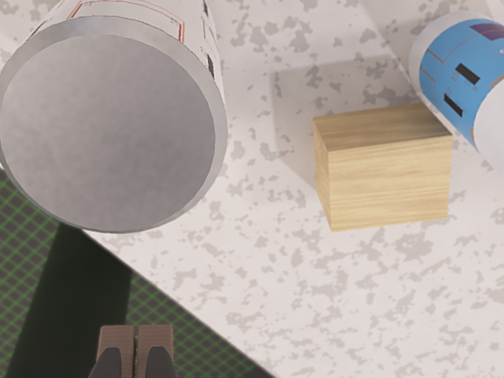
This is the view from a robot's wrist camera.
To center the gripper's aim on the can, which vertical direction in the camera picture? up
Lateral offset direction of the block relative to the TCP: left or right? right
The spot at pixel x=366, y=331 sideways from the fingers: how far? 5.2 inches right
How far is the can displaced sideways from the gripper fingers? 0.3 inches left
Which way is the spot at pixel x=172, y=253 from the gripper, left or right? right
